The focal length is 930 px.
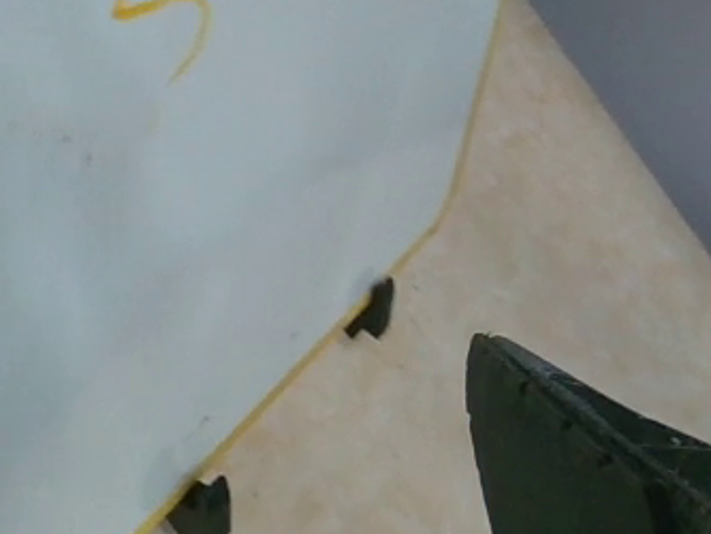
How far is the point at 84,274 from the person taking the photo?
22.5 cm

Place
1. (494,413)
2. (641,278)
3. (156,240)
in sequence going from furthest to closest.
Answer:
(641,278), (156,240), (494,413)

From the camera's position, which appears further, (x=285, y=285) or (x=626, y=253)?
(x=626, y=253)

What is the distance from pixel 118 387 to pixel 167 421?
4.6 cm

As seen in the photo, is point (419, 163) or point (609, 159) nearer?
point (419, 163)

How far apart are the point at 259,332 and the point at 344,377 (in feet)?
0.40

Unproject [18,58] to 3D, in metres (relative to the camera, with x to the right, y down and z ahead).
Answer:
(-0.067, -0.041, 0.174)

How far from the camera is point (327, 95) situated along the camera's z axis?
321 mm

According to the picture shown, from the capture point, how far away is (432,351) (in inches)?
20.31

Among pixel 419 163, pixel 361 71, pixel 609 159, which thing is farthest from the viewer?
pixel 609 159

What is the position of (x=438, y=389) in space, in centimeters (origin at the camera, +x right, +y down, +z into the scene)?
(4.2, 6.5, 50.7)

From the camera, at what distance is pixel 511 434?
0.13m

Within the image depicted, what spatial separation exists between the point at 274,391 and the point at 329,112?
5.05 inches

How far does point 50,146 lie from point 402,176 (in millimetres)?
257

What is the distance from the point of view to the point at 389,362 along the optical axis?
491 millimetres

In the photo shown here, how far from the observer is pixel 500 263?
1.962ft

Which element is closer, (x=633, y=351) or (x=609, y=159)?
(x=633, y=351)

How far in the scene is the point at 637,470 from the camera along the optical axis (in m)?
0.10

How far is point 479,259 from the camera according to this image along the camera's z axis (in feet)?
1.92

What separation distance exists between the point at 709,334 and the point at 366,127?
0.46 m

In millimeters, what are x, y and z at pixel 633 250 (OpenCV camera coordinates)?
(200, -13, 721)

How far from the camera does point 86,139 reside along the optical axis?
0.671ft

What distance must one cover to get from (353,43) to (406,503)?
233 millimetres
